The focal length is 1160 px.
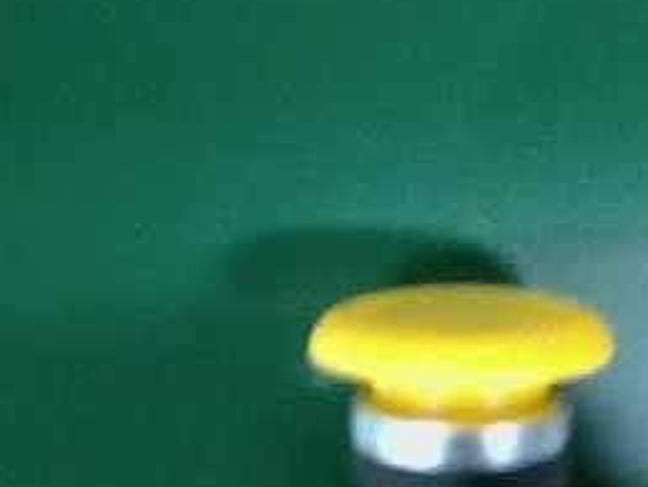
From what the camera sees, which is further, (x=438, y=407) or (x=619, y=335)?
(x=619, y=335)

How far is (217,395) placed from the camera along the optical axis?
0.540ft

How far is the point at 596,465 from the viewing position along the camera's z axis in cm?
17.3

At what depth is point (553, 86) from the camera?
16.6 cm

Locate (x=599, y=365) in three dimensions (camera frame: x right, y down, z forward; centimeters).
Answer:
(3.8, 1.7, 15.9)

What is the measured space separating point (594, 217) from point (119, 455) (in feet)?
0.25

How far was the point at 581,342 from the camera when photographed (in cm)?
15.6

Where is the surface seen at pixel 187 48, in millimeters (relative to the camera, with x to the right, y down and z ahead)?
(-18, -26, 159)

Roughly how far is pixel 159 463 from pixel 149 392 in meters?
0.01

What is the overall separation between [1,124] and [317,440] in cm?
6.2

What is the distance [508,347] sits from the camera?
0.490ft

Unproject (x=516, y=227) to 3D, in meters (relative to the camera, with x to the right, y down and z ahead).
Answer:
(0.027, -0.002, 0.167)

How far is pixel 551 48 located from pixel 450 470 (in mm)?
61

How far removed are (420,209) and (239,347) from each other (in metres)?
0.03

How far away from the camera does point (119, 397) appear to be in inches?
6.41

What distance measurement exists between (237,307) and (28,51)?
44mm

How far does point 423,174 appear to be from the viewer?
165 millimetres

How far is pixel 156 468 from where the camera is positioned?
164 mm

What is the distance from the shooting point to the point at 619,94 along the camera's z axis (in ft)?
0.55

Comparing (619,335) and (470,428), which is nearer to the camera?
(470,428)
